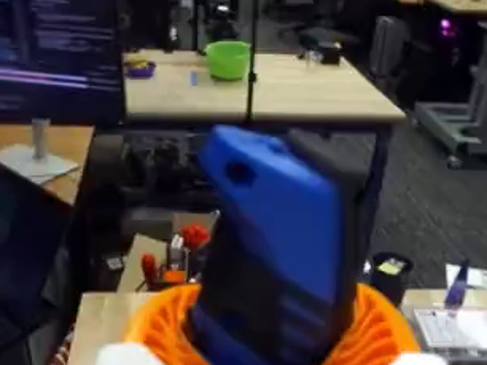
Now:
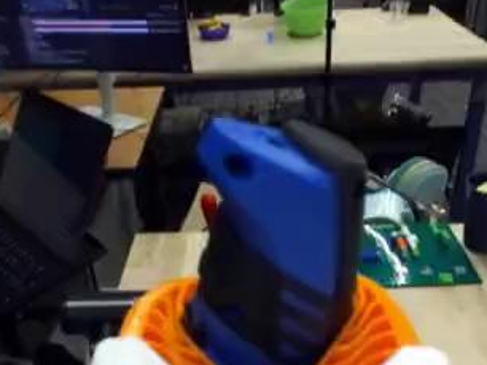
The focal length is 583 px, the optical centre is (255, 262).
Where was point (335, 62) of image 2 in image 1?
[254, 112]
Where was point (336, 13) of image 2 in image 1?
[256, 62]
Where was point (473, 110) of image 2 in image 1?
[376, 165]
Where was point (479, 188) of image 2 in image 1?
[379, 267]
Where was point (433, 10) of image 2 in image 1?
[343, 61]
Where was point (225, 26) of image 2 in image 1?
[151, 64]
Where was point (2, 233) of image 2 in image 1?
out of view
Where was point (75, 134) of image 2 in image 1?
[34, 208]
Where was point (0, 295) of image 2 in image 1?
out of view
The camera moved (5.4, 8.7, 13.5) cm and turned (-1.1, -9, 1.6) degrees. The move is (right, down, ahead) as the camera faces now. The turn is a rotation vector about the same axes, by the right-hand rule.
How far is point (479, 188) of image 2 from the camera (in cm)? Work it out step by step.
Same point in image 1: (379, 267)
Lens distortion: small
With the camera's turn undone = (379, 267) rotated by (1.1, 9, -1.6) degrees = (479, 251)
Parallax in y = 251 - 188 = 63 px
Pixels from centre = 251 - 262 = -11 px
Depth = (focal length * move down - pixels from centre * move ahead) / parallax = (583 * 8.7 - (-11) * 13.5) / 63 = (5072.1 - (-148.5)) / 63 = 5220.6 / 63 = 82.9 cm
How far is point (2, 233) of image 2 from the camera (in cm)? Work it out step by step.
Same point in image 1: out of view, so can't triangulate
Depth: about 93.1 cm
